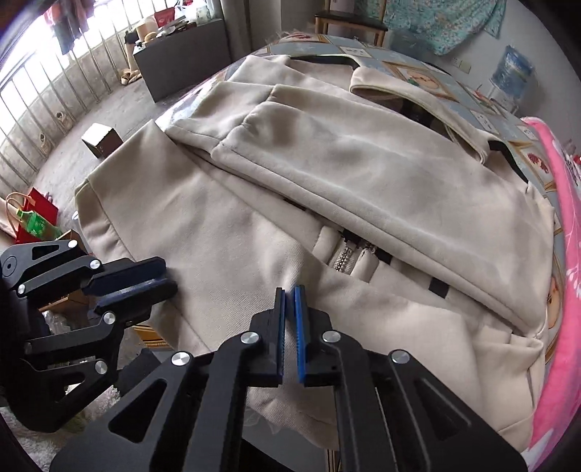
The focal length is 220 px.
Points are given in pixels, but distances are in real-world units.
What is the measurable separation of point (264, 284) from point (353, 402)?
9.4 centimetres

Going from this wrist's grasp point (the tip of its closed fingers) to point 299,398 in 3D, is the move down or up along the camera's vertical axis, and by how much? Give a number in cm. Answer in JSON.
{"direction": "down", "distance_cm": 5.3}

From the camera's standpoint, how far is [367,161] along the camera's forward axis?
174 mm

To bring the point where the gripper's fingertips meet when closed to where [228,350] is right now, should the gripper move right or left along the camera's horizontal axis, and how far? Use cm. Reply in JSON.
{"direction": "left", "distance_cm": 2.3}

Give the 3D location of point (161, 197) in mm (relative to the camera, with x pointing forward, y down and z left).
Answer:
(164, -36, 108)

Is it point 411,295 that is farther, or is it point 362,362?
point 411,295

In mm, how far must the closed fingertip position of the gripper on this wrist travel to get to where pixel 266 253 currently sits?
34

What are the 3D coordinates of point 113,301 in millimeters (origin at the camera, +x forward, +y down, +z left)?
(93, 35, 98)

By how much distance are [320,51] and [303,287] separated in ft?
1.444

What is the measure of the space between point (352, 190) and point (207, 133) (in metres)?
0.130

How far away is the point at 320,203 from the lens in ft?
0.482

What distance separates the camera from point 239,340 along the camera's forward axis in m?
0.077

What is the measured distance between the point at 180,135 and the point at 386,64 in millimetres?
411

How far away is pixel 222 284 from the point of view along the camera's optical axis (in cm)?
13.5

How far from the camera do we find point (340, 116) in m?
0.201

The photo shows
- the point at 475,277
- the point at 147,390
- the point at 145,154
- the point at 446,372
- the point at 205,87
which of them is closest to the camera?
the point at 147,390

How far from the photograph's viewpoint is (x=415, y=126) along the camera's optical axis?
0.191 m

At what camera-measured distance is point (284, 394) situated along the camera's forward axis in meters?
0.102

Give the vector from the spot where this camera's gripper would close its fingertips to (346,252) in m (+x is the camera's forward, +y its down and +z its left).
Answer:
(0.018, -0.027, -0.038)

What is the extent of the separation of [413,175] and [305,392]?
18.6 centimetres

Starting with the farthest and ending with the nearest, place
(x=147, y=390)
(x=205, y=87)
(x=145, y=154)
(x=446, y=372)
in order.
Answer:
(x=205, y=87) > (x=145, y=154) > (x=446, y=372) > (x=147, y=390)

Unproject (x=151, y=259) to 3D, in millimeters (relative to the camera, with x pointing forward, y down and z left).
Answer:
(130, 14, 92)

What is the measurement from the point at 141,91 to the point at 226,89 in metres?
1.803

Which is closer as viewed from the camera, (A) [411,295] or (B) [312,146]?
(A) [411,295]

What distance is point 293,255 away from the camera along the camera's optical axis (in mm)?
138

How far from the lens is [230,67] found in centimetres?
29.1
